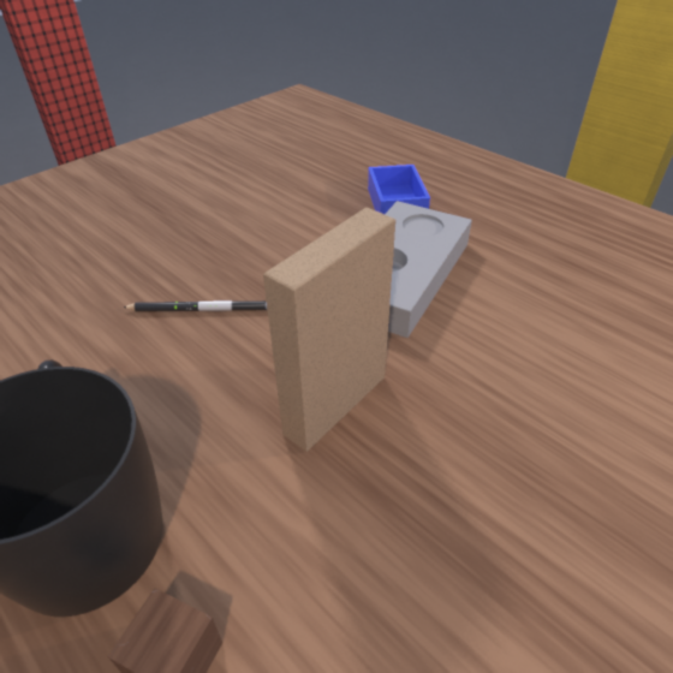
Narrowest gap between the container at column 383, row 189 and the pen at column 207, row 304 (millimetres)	151 mm
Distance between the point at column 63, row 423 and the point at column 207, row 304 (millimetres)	163 mm
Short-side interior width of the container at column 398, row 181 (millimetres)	41 mm
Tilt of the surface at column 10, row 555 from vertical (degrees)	1°
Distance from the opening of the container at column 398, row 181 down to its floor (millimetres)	22 mm
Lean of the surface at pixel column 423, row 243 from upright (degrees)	90°
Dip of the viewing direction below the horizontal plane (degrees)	43°
